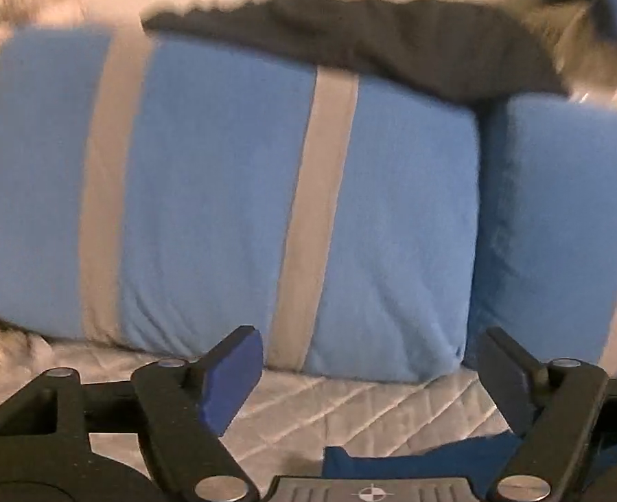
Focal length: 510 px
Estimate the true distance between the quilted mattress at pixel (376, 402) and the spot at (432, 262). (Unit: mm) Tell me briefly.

Going straight from the quilted mattress at pixel (376, 402) to the spot at (432, 262) covers 159 mm.

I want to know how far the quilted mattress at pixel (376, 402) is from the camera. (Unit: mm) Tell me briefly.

The distance from the camera to the quilted mattress at pixel (376, 402) is 509 mm.

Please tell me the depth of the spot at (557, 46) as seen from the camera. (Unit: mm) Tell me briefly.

In this image, the depth of the spot at (557, 46) is roughly 539 mm.

